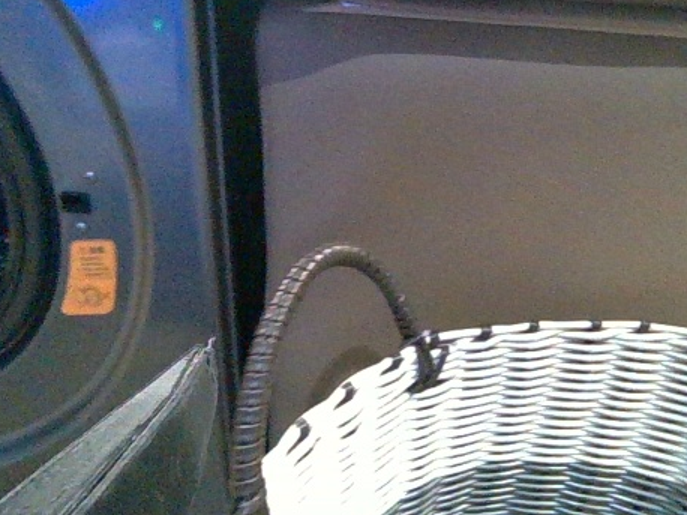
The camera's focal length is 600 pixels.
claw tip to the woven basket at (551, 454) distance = 14.7 in
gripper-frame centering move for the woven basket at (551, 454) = 4.0 in to the right / 11.4 in down
